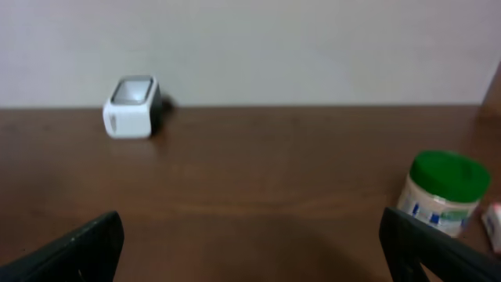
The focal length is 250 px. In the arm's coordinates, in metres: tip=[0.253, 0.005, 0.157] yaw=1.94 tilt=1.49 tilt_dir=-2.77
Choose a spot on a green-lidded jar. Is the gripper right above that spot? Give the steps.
Green-lidded jar: pixel (448, 181)
Spot straight below the gripper: below the image
Error right in the image: about 0.197 m
Error up in the image: about 0.136 m
Image right, in the arm's axes = (cos(yaw), sin(yaw)) = (cos(1.94), sin(1.94)) = (-0.361, 0.933)
Image up, in the arm's axes = (-sin(yaw), cos(yaw)) = (-0.933, -0.361)
Move = error right * image right + error up * image up = 0.197 * (-0.361, 0.933) + 0.136 * (-0.933, -0.361) = (-0.198, 0.135) m
Goal = tip + move = (0.253, 0.005) + (-0.198, 0.135) = (0.055, 0.140) m
Length of the move = sqrt((-0.198)^2 + 0.135^2) = 0.240 m
Lined up (within 0.02 m)? 0.240 >= 0.02, so no
